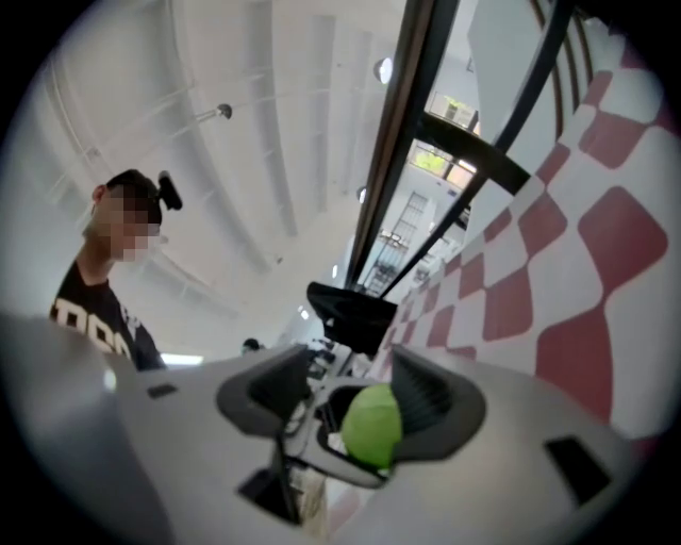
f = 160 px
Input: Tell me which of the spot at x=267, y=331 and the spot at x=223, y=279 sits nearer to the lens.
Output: the spot at x=223, y=279
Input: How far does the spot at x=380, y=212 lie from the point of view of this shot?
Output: 0.46 m
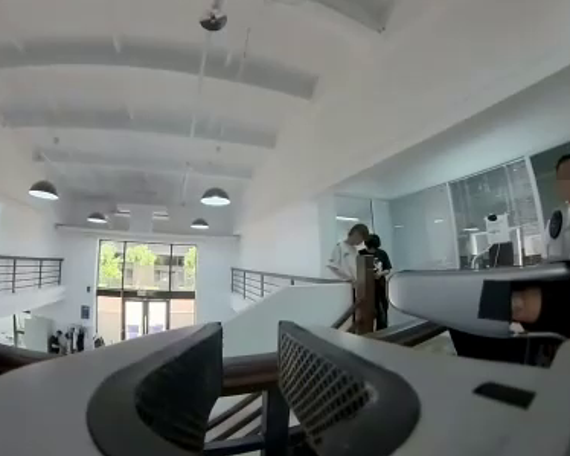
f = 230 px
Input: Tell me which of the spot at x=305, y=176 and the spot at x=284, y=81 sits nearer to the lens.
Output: the spot at x=284, y=81
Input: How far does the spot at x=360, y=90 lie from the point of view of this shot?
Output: 2.42 m
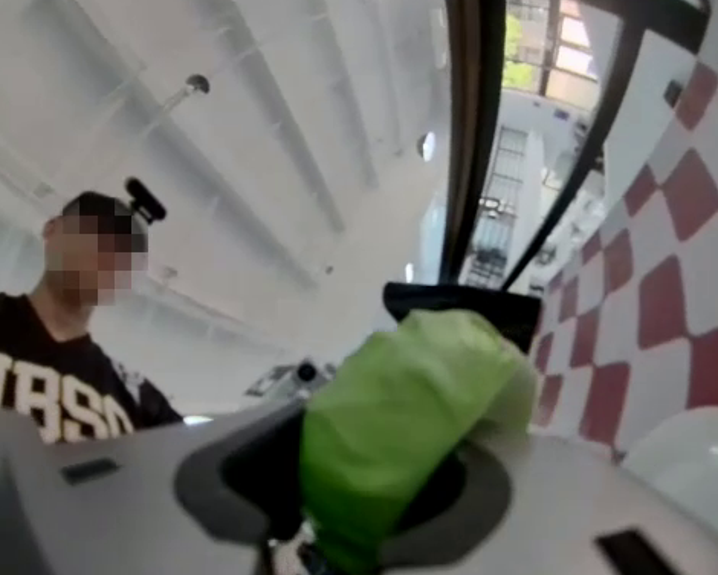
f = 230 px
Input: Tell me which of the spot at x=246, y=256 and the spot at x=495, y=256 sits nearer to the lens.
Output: the spot at x=246, y=256
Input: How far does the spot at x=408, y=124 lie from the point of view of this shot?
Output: 5.69 m
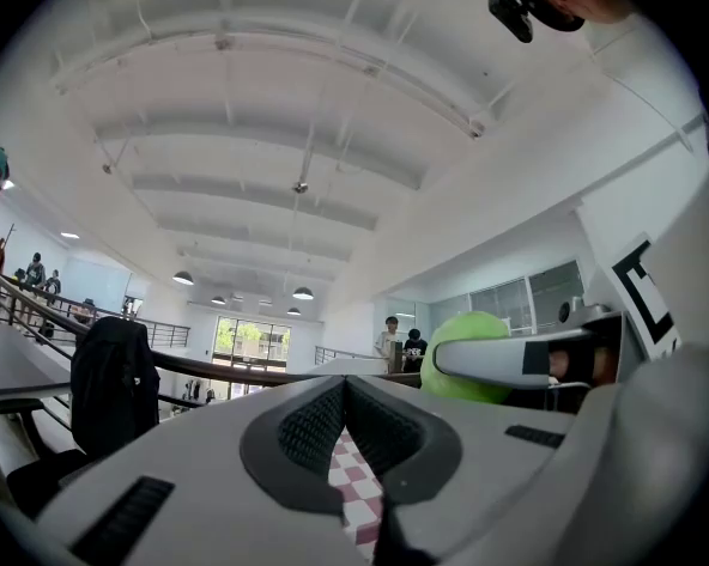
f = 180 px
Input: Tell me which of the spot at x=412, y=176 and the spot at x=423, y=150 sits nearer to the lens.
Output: the spot at x=423, y=150
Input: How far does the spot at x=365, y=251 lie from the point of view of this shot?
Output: 4.33 m
